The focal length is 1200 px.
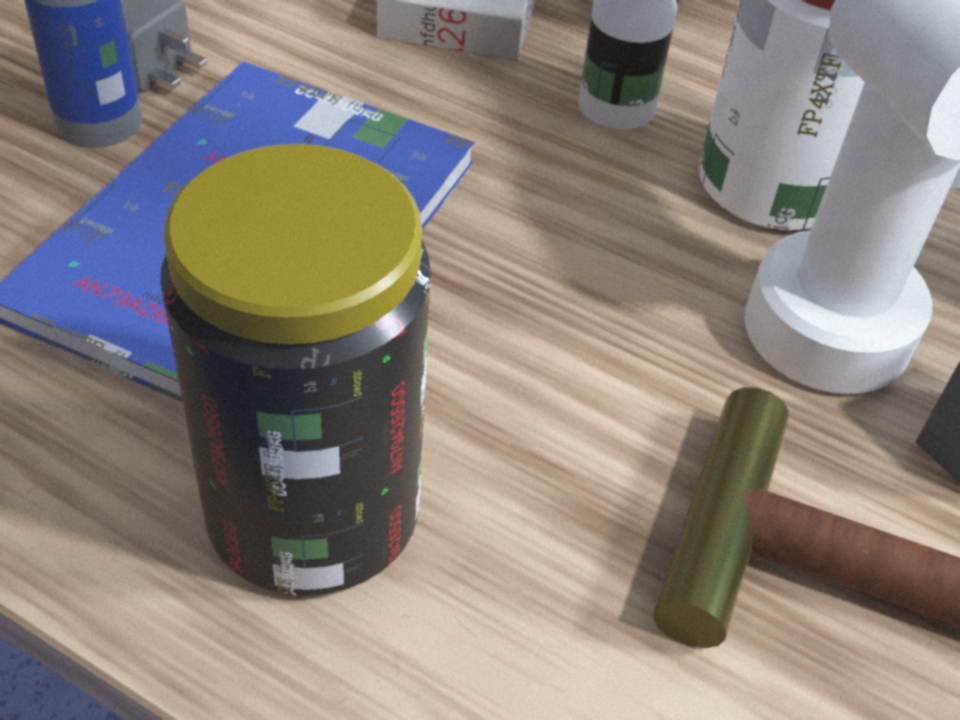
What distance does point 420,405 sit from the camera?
1.329ft

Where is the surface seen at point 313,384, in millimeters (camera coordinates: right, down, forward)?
(-49, 7, 350)

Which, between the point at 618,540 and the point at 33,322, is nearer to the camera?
the point at 618,540

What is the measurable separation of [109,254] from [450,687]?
9.90 inches

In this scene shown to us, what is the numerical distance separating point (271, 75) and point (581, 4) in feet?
0.672

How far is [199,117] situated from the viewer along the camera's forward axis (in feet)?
1.987

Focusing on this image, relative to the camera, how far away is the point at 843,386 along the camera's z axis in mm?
520

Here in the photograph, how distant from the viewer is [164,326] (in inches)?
20.06

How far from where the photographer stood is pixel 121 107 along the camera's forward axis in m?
0.597

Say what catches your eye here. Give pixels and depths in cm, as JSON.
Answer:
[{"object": "jar", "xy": [301, 361], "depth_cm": 34.4}, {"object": "hammer", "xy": [781, 535], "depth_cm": 45.0}]

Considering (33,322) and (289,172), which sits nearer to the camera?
(289,172)

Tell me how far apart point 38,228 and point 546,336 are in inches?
9.61

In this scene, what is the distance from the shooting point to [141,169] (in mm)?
576

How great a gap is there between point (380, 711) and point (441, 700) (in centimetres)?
2.2

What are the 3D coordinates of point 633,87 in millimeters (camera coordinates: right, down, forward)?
(80, -142, 625)

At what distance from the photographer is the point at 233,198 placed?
36.1 centimetres

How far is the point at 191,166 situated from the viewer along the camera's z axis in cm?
58.0

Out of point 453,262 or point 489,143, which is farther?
point 489,143
